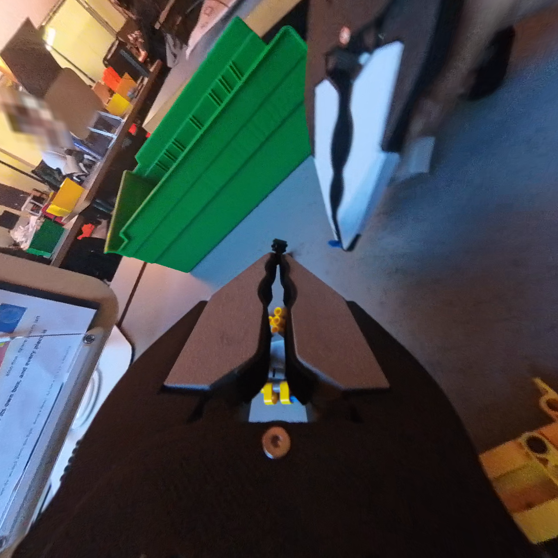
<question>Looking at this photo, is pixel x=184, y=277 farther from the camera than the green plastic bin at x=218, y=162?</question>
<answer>Yes</answer>
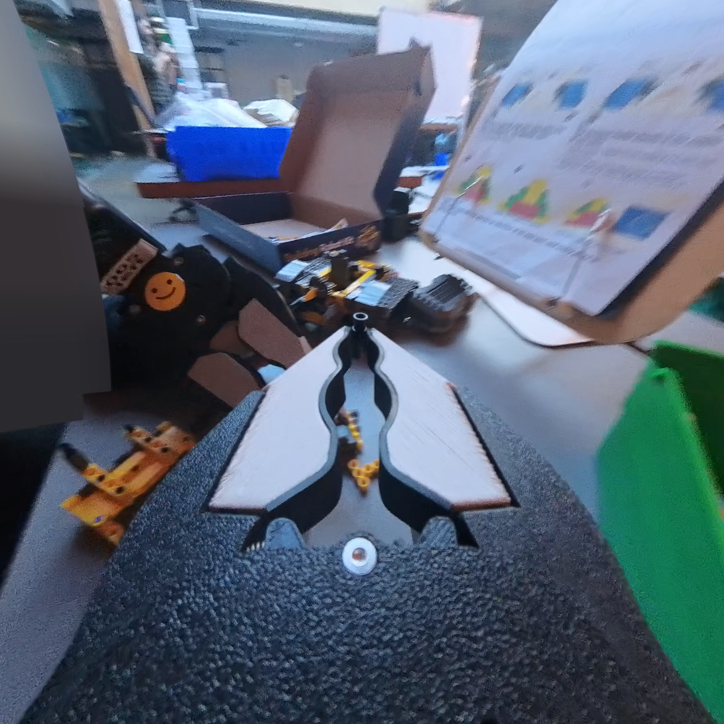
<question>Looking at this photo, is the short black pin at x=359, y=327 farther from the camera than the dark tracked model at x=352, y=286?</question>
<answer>No</answer>
